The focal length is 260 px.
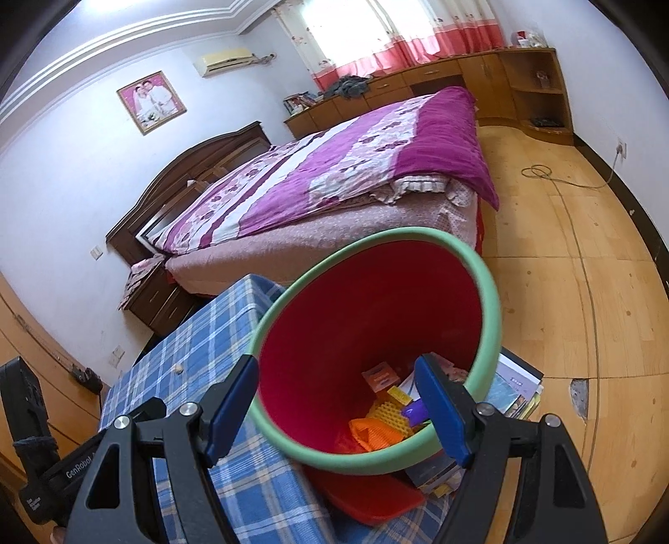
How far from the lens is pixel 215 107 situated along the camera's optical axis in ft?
6.77

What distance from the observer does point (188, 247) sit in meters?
1.42

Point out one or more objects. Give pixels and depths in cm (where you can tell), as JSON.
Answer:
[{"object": "orange wrapper", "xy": [368, 433], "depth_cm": 30.4}, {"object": "purple scrap", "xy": [414, 414], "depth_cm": 31.1}, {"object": "cable", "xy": [551, 178]}]

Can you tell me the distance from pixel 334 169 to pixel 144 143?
2.12m

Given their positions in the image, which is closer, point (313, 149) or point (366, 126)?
point (366, 126)

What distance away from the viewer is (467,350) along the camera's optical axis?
32.6cm

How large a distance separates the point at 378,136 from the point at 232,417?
112.8 cm

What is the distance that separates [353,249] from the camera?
0.30 meters

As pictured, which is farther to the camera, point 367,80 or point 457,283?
point 367,80

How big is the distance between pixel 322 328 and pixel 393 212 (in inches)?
14.00

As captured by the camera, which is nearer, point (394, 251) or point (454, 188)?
point (394, 251)

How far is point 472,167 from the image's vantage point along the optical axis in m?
0.45

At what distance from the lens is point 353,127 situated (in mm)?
1445

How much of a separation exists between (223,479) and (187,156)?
2563mm

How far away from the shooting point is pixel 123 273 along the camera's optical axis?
1.55m

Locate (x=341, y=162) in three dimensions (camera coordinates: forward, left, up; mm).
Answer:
(861, -23, 473)

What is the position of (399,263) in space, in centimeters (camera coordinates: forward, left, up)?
(28.7, -7.3, 3.2)

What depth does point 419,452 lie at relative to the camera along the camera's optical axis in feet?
0.44
